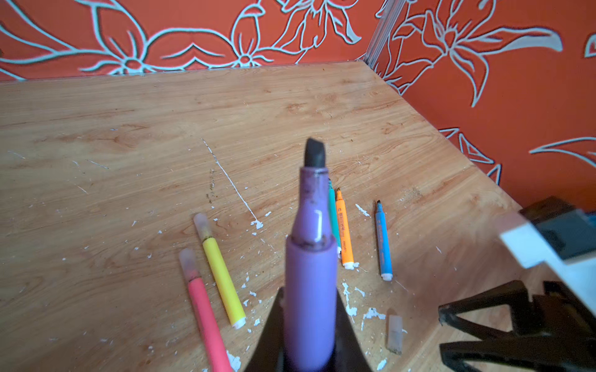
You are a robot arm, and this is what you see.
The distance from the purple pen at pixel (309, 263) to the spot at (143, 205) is 12 inches.
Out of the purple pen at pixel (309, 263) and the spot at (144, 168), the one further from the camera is the spot at (144, 168).
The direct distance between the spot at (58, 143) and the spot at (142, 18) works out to 10 inches.
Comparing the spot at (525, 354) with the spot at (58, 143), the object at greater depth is the spot at (58, 143).
